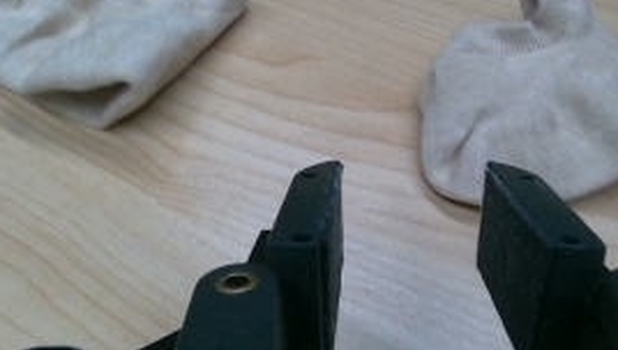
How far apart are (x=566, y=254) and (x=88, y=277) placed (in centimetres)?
12.8

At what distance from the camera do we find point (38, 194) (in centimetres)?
16.8

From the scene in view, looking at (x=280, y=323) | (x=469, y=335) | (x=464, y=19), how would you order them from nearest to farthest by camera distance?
1. (x=280, y=323)
2. (x=469, y=335)
3. (x=464, y=19)

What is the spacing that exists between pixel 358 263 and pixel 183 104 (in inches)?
3.57

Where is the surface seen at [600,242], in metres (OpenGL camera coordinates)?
(0.042, -0.010, -0.068)

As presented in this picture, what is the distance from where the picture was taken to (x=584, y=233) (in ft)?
0.232

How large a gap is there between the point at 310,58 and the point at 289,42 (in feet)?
0.044

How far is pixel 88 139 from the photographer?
0.596 feet

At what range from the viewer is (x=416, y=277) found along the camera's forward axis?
142 millimetres

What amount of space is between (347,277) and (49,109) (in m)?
0.125

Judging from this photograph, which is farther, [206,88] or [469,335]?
[206,88]

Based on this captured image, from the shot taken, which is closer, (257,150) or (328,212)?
(328,212)

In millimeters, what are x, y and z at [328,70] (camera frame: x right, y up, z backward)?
(8, 42, -201)

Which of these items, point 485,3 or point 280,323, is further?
point 485,3

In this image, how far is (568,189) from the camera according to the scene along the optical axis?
147 mm

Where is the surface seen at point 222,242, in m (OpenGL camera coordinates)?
(-0.025, -0.020, -0.153)

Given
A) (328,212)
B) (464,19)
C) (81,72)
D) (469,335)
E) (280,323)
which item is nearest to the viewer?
(280,323)

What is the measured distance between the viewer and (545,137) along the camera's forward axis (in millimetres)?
152

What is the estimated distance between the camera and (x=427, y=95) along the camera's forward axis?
0.170 m

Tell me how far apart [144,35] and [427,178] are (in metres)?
0.105

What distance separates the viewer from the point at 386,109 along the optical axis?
0.609ft

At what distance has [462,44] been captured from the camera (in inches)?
6.83

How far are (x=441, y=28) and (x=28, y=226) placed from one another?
172mm
